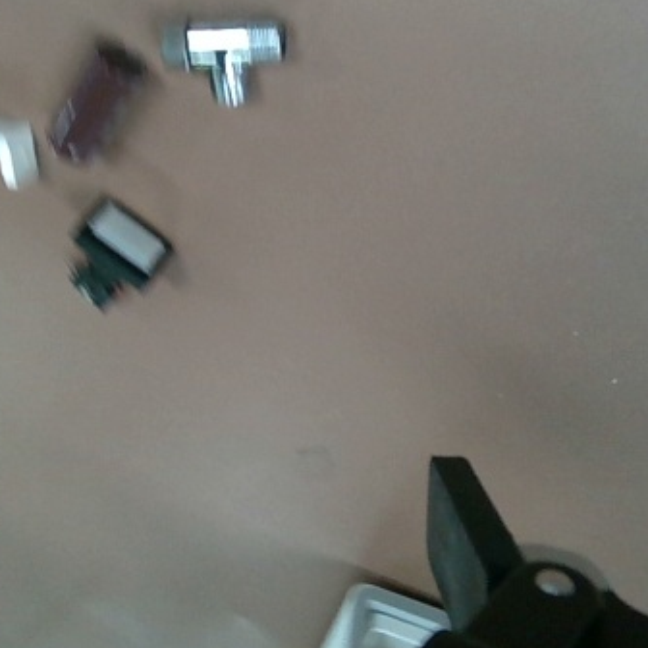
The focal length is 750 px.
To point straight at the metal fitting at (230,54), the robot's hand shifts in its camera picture up.
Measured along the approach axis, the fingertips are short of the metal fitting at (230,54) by 20 centimeters.
